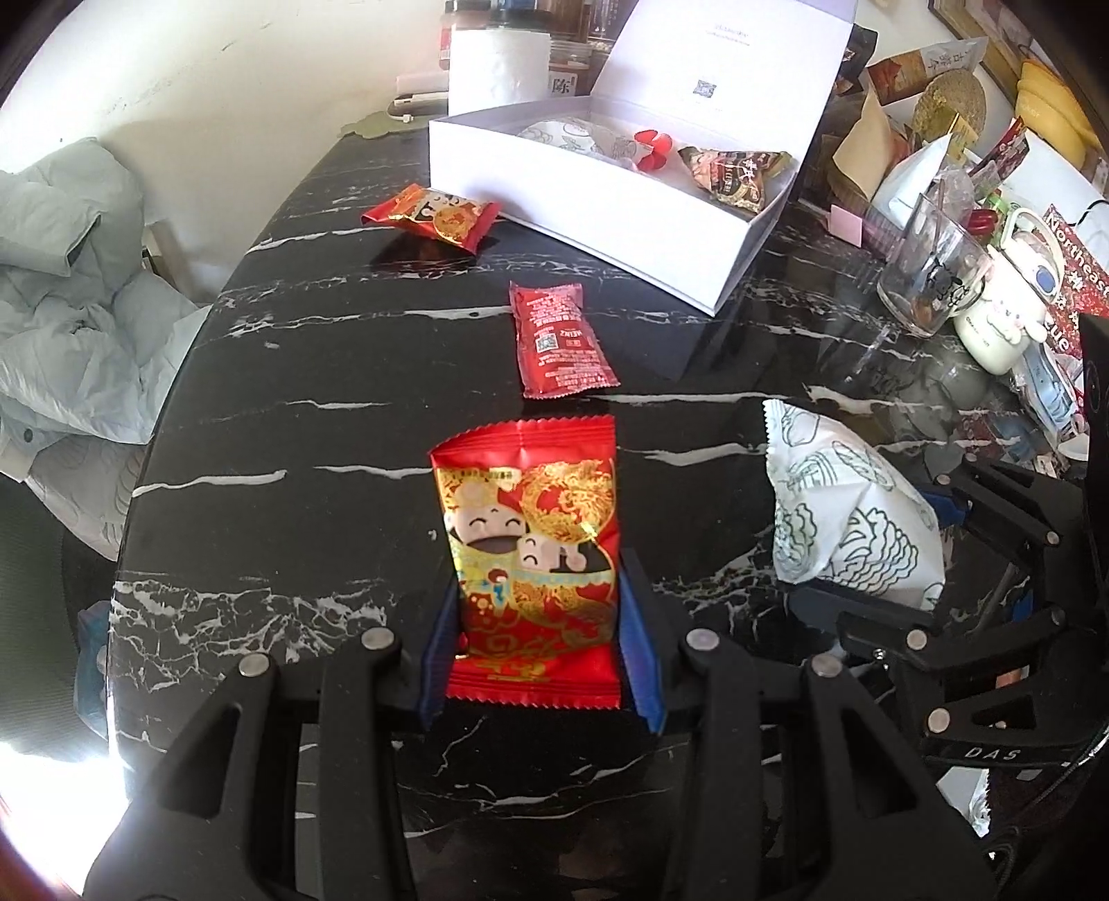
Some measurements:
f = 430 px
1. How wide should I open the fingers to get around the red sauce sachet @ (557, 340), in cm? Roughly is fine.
About 3cm, judging by the image.
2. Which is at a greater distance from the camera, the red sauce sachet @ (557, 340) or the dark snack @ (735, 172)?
That's the dark snack.
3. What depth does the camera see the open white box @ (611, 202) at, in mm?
Close to 202mm.
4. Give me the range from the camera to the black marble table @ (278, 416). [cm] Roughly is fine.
The depth is 15cm.
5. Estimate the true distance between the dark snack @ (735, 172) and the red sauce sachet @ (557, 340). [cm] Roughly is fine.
Estimated: 26cm.
